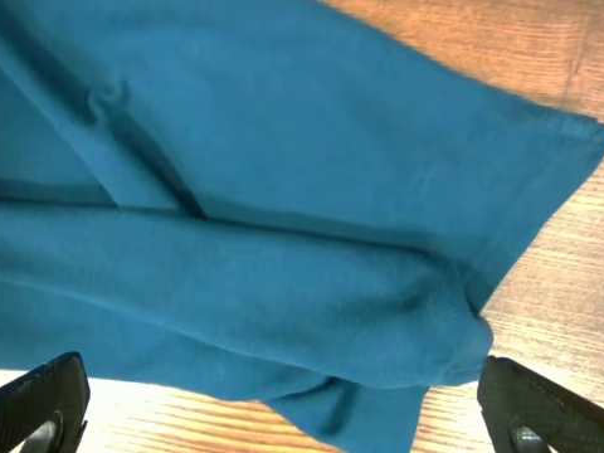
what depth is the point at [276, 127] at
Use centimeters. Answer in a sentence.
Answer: The camera sees the point at [276, 127] at a depth of 24.3 cm.
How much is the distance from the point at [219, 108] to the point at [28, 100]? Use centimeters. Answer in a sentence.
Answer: In the real scene, the point at [219, 108] and the point at [28, 100] are separated by 12.5 cm, point to point.
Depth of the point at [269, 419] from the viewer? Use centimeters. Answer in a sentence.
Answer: Seen from the camera, the point at [269, 419] lies at a depth of 28.4 cm.
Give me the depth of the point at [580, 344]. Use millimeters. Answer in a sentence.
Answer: From the lens, the point at [580, 344] is about 256 mm away.
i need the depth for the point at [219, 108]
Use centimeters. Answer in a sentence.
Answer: In camera coordinates, the point at [219, 108] has a depth of 24.3 cm.
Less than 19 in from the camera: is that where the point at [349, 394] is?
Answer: yes
